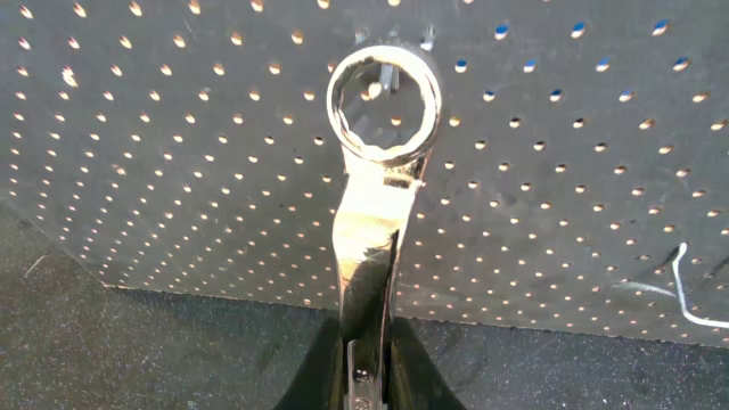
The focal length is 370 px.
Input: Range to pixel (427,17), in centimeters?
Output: 14
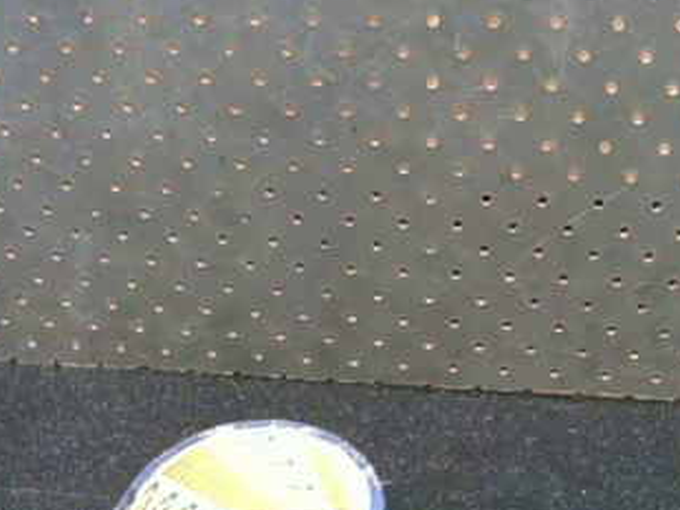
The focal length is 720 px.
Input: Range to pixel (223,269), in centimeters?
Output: 35
